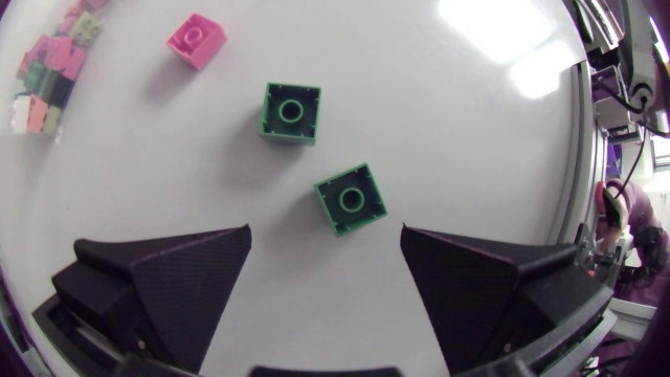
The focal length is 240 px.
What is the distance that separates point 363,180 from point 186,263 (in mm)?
99

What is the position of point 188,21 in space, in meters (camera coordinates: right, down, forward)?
(-0.098, -0.108, 0.125)

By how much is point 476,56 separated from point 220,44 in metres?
0.217

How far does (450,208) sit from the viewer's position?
0.506 ft

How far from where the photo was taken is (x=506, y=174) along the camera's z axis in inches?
6.37

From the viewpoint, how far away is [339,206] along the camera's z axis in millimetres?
130

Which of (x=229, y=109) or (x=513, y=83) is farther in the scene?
(x=513, y=83)

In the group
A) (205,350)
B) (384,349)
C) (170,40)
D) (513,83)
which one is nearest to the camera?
(205,350)

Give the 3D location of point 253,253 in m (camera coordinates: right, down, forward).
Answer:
(-0.046, 0.053, 0.141)

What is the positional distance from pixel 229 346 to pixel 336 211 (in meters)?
0.135

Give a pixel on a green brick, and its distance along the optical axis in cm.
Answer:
(351,197), 13.3 cm

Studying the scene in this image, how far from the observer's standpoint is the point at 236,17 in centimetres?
15.0

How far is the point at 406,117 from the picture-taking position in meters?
0.155

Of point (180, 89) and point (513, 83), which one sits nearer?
point (180, 89)

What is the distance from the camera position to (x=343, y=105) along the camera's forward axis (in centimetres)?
15.2

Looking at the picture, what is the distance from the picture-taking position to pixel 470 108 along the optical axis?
6.37 inches

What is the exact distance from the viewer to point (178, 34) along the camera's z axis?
0.410ft

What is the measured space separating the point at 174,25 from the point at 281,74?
116mm
